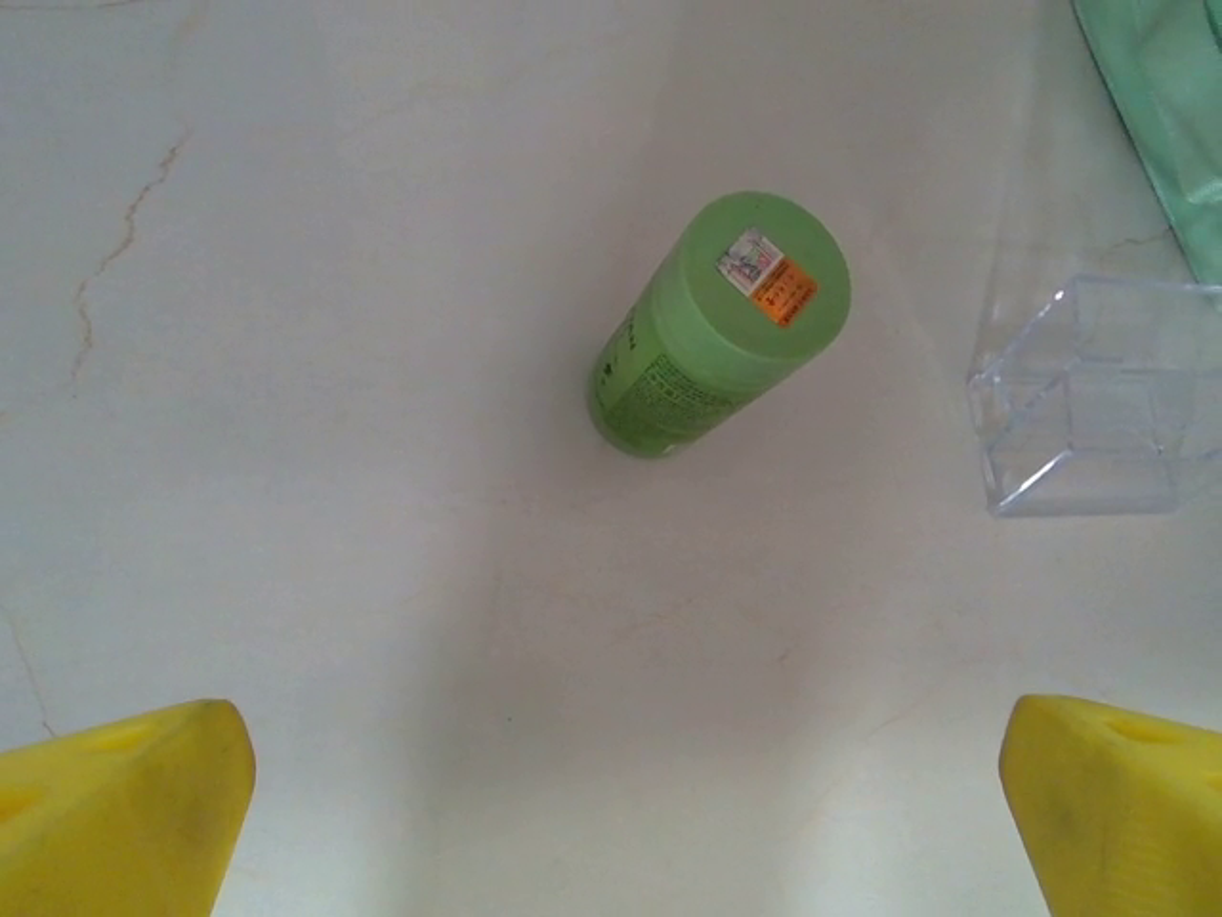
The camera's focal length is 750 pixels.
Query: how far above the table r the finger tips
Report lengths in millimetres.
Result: approximately 171 mm
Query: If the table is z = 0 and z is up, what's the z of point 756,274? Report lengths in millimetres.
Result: approximately 106 mm
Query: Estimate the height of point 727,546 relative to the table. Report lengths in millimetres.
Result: approximately 0 mm
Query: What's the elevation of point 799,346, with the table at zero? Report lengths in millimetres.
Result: approximately 105 mm
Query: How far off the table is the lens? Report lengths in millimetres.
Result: approximately 267 mm
